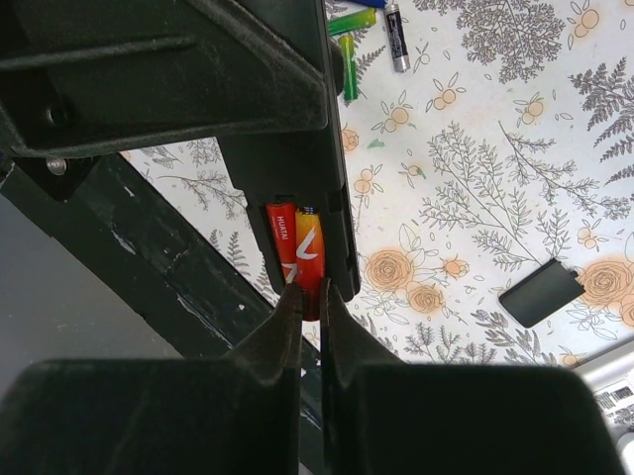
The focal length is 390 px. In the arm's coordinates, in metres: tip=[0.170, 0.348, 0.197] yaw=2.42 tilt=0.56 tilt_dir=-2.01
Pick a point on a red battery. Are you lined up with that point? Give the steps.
Red battery: pixel (280, 213)
Spot straight below the gripper: (313, 291)
Gap right in the image ≈ -0.009 m
Gap up in the image ≈ 0.033 m
Image right, in the arm's axes = (cos(yaw), sin(yaw)) = (cos(2.42), sin(2.42)) = (-0.751, 0.661)
Image up, in the arm's axes = (-sin(yaw), cos(yaw)) = (-0.661, -0.751)
Move = gap right * image right + gap up * image up = -0.009 * (-0.751, 0.661) + 0.033 * (-0.661, -0.751) = (-0.015, -0.031) m
Target = tip + move = (0.170, 0.348) + (-0.015, -0.031) = (0.155, 0.317) m
Distance to move = sqrt((-0.015)^2 + (-0.031)^2) = 0.034 m
Lined up (within 0.02 m)? 0.034 >= 0.02, so no
